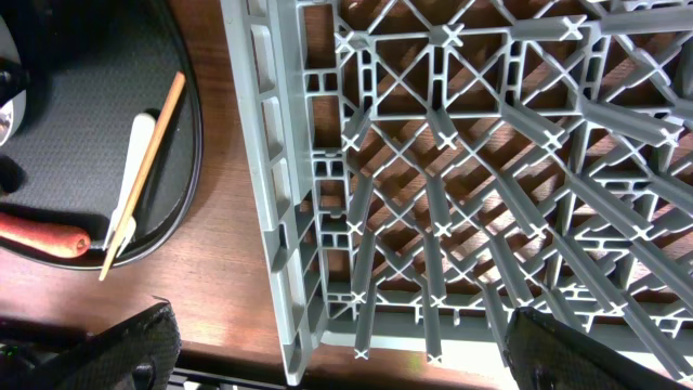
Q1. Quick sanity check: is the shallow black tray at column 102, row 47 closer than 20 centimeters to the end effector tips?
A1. no

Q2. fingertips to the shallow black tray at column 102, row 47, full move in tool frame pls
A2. 20.3 centimeters left, then 6.2 centimeters up, then 24.2 centimeters forward

